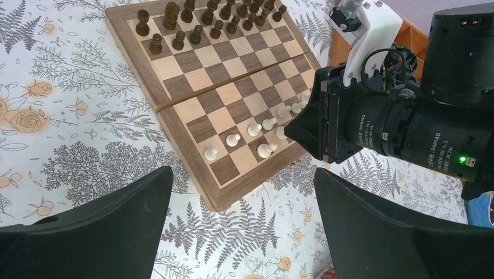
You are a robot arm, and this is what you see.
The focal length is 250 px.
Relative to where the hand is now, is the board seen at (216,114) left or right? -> Hmm, left.
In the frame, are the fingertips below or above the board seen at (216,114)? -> In the frame, the fingertips are below the board seen at (216,114).
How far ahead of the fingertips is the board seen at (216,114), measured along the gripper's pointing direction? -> 6.4 inches or so.
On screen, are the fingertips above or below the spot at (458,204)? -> In the camera image, the fingertips are above the spot at (458,204).
